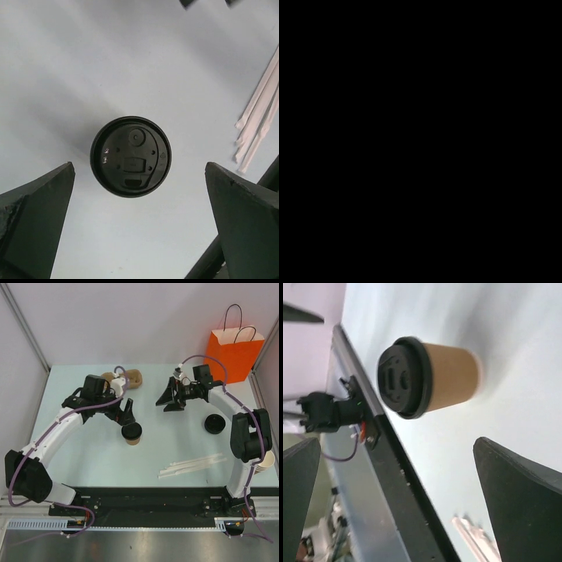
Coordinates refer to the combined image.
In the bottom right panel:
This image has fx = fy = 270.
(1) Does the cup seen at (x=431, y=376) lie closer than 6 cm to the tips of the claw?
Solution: No.
